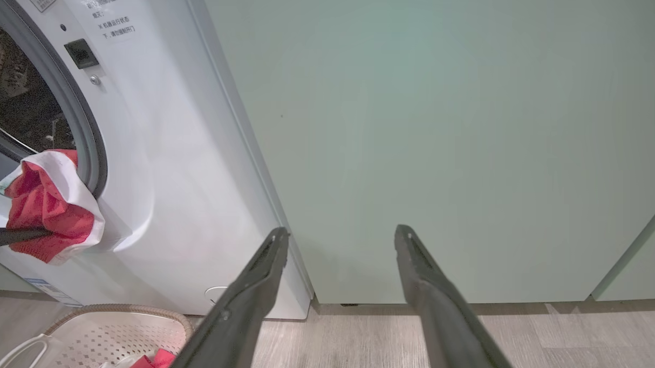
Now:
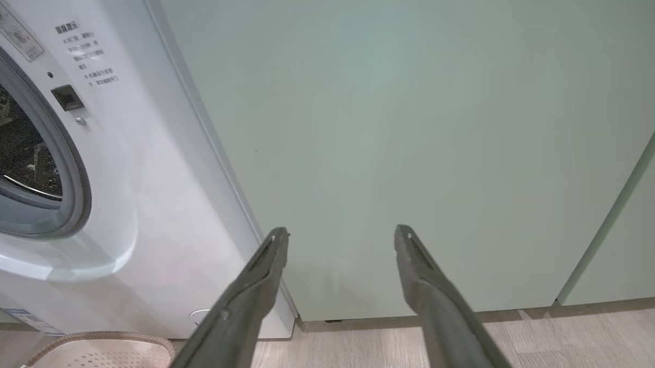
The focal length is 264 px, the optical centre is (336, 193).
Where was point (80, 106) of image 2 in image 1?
[95, 63]
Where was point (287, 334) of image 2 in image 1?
[302, 316]
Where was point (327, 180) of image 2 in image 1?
[356, 152]
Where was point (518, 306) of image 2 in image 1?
[546, 300]
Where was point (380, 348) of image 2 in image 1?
[397, 335]
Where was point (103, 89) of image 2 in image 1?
[119, 41]
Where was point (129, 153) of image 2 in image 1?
[146, 116]
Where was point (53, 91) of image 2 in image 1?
[66, 46]
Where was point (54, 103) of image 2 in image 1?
[68, 61]
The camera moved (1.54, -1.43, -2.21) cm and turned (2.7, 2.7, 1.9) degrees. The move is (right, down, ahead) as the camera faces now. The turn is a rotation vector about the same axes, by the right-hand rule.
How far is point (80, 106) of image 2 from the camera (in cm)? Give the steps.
Match in image 1: (95, 63)
Lens distortion: too large to triangulate
Estimated depth ≈ 24.3 cm
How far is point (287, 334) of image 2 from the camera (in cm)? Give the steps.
Match in image 1: (302, 316)
Lens distortion: small
Without the rotation = (302, 316) rotated by (-2.7, -2.7, -1.9) degrees = (293, 334)
Disparity in x = 293 - 287 = 6 px, too small to triangulate
Estimated depth ≈ 49.0 cm
